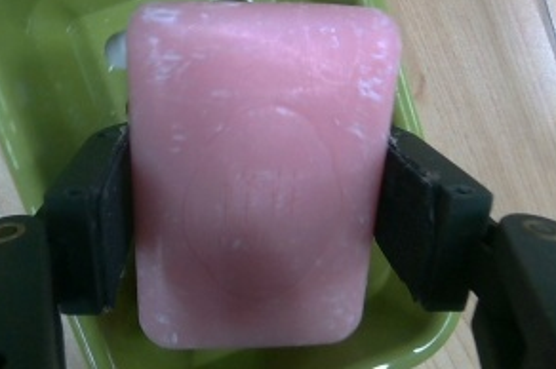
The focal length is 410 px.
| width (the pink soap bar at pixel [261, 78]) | 4.2 centimetres |
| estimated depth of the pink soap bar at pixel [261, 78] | 6.4 centimetres |
